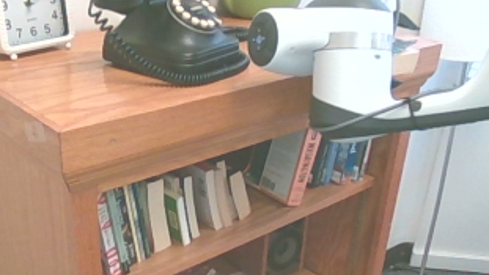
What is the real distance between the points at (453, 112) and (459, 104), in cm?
1.1
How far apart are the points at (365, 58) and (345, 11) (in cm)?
6.0
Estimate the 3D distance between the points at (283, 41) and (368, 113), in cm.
13.7
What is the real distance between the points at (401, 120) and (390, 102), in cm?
2.7
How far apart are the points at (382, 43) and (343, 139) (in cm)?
12.3
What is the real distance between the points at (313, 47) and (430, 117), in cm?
16.4
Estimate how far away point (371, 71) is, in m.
0.75
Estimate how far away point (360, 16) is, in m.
0.74
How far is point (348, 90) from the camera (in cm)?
75.2
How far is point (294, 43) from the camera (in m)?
0.77
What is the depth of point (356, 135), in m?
0.77
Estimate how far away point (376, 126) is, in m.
0.75
